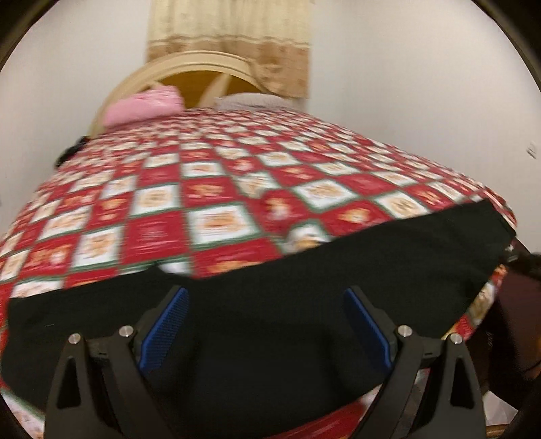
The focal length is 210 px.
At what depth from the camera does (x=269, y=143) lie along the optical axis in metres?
0.581

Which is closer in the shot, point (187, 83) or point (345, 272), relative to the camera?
point (345, 272)

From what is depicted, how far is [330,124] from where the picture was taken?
3.459 ft

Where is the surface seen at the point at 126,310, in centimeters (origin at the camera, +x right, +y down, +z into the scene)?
(-12.7, 7.3, 15.0)

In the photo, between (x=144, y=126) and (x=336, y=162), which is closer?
(x=336, y=162)

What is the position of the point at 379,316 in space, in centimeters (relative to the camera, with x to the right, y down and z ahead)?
(5.2, 3.8, 7.7)

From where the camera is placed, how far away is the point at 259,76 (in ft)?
4.703

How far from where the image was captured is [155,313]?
0.082 metres

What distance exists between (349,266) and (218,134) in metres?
0.659

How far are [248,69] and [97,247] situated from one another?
1.822 meters

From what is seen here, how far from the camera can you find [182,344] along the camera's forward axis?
0.133m

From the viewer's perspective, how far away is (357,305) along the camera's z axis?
0.090 meters

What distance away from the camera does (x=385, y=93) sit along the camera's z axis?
1.298 metres

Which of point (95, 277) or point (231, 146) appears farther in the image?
point (231, 146)

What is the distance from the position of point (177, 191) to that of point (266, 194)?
15.5 cm

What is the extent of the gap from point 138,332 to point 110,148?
3.024ft

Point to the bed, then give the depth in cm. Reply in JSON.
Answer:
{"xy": [220, 189], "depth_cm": 34.9}

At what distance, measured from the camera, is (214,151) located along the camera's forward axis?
0.504 metres
